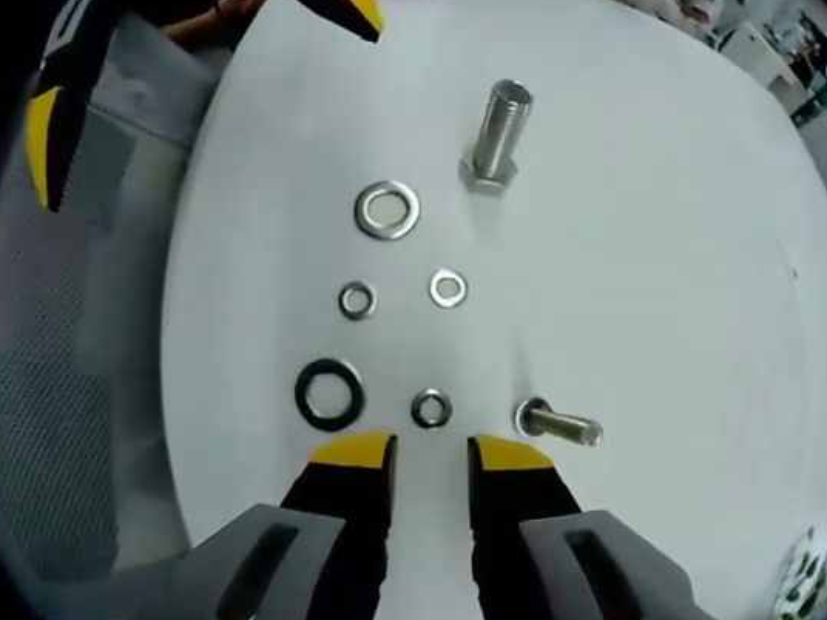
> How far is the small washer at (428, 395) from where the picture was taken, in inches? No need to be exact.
The small washer at (428, 395) is at a depth of 6 inches.
